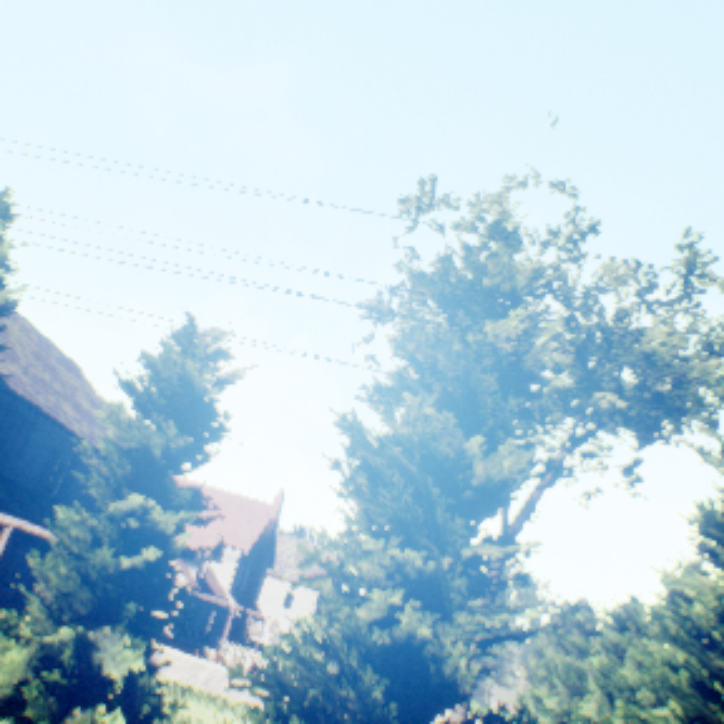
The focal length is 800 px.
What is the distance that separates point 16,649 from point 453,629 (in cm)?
676

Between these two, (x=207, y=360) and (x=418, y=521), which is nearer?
(x=418, y=521)

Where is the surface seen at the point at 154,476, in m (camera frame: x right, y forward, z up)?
(-3.95, 15.20, -2.14)

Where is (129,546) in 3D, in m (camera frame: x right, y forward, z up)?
(-4.16, 14.37, -3.26)

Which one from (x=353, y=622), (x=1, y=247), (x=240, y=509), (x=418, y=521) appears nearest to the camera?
(x=353, y=622)

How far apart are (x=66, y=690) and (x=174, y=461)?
4070mm

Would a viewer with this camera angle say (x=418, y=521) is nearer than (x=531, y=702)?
Yes

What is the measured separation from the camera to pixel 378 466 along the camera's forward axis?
14341mm

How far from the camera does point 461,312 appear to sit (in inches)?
562

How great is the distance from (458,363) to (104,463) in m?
6.74

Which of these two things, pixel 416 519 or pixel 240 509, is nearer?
pixel 416 519

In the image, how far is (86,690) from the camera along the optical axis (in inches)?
539

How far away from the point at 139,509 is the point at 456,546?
5.77 meters

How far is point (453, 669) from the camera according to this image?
12.4 metres

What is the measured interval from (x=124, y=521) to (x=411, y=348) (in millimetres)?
6020

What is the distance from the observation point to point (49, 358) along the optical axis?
33.9 meters

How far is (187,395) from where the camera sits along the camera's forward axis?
1515cm

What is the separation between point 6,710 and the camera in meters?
13.0

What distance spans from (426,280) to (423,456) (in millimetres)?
3834

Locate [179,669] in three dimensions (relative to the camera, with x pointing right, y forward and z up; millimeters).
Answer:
(-6696, 29848, -11111)

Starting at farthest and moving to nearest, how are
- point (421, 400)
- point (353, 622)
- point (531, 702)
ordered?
point (531, 702), point (421, 400), point (353, 622)

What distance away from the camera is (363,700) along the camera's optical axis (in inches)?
504

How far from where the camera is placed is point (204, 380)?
589 inches
